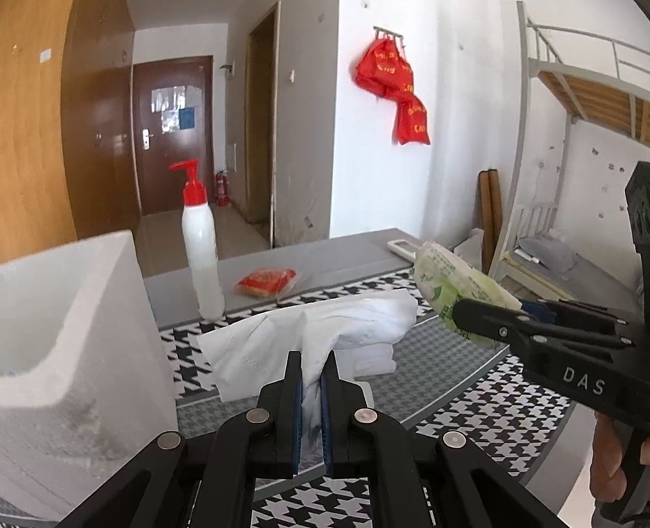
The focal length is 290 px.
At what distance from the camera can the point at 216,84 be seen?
2.950 meters

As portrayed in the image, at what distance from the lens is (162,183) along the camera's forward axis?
3.149 meters

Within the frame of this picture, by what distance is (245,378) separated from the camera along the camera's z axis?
127 mm

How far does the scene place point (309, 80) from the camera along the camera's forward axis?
1.375m

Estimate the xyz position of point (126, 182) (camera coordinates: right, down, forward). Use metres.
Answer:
(-1.989, -0.875, 2.328)

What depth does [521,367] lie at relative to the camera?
0.940 ft

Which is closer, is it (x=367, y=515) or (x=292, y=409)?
(x=292, y=409)

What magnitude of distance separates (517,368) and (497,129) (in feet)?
7.752

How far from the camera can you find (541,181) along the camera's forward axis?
1693 mm

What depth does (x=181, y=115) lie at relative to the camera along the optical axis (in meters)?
2.909

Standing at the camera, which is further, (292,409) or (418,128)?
(418,128)

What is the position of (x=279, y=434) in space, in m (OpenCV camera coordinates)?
(-0.013, 0.049, 0.072)

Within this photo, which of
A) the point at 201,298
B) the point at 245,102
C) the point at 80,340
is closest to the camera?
the point at 80,340

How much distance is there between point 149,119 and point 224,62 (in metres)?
1.184

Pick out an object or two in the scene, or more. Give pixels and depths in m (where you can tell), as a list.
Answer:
- white foam box [40,334]
- table [457,409]: 0.240 m
- red snack packet [267,281]: 0.399 m

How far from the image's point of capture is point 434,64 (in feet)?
4.478

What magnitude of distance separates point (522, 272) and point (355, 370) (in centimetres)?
147.2

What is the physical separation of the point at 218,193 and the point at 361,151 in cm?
257.8
